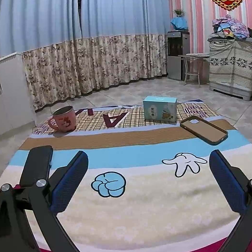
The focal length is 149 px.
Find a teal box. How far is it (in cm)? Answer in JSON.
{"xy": [160, 109], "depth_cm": 48.9}
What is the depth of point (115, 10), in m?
2.173
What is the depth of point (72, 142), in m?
0.398
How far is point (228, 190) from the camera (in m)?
0.072
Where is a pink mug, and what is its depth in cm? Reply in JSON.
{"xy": [62, 118], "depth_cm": 42.3}
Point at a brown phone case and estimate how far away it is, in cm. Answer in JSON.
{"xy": [204, 129], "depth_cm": 42.6}
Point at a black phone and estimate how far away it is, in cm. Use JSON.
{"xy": [37, 165], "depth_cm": 27.6}
